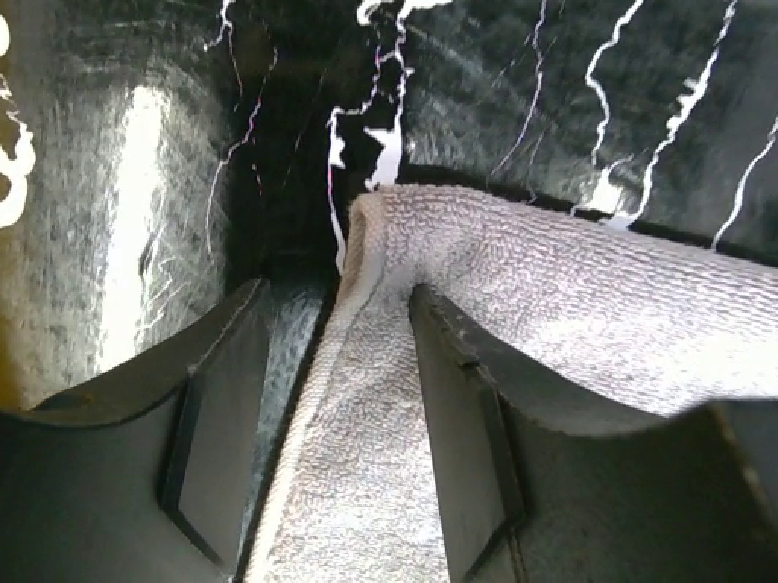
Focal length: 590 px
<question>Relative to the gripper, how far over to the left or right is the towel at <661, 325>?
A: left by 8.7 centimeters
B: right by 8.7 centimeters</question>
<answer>B</answer>
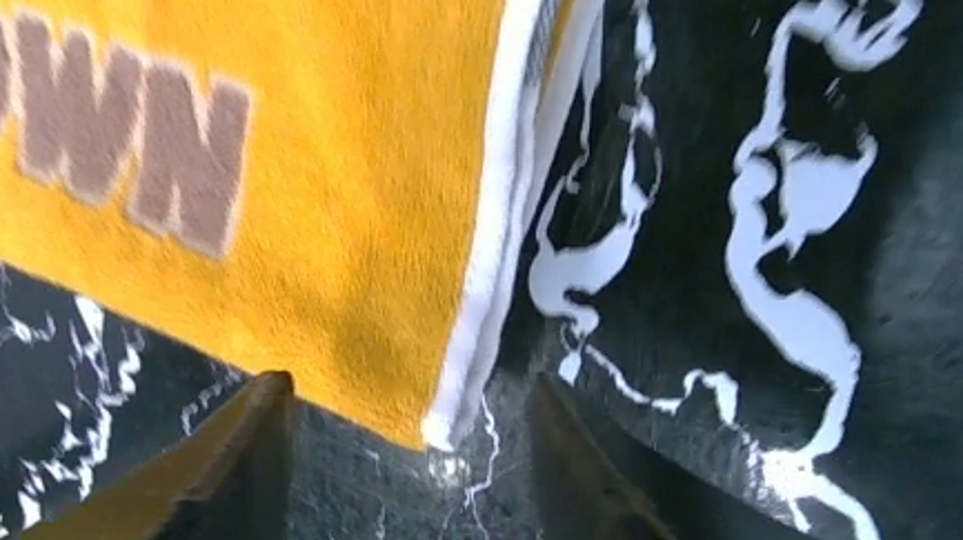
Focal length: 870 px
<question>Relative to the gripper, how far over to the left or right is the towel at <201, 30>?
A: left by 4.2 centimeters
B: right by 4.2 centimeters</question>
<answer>A</answer>
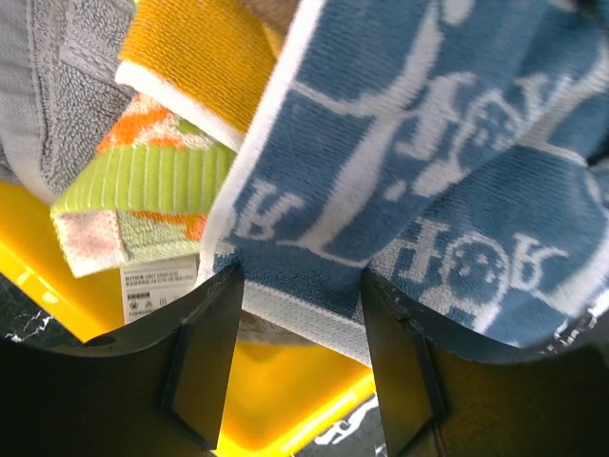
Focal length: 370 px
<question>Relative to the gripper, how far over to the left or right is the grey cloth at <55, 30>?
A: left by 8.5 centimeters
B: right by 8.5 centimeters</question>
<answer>A</answer>
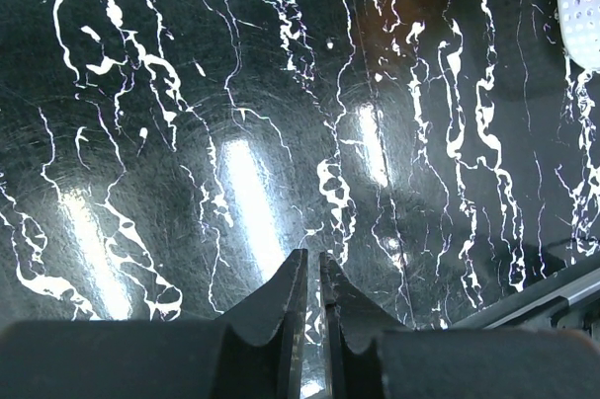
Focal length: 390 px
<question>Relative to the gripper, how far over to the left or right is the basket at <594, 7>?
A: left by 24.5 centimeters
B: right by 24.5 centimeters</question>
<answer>B</answer>
